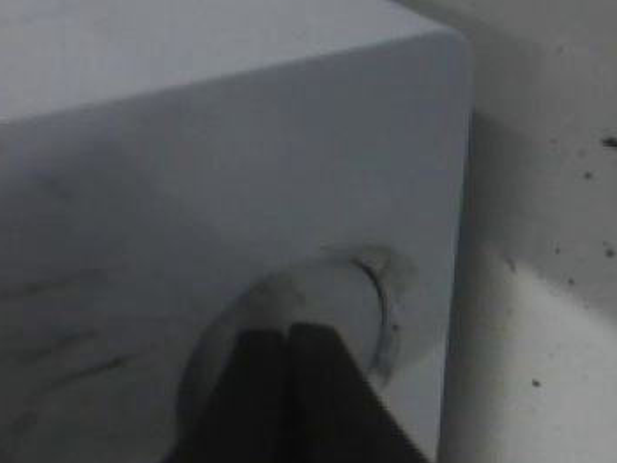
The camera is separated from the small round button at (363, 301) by 4.9 in.
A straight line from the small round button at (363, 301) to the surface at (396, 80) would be 1.3 in long.
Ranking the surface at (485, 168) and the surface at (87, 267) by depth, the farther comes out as the surface at (485, 168).
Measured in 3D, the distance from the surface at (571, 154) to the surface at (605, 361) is 1.3 in.
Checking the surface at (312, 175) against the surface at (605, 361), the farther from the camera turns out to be the surface at (605, 361).
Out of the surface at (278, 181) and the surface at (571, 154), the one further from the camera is the surface at (571, 154).
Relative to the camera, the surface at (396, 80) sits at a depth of 4.4 in.
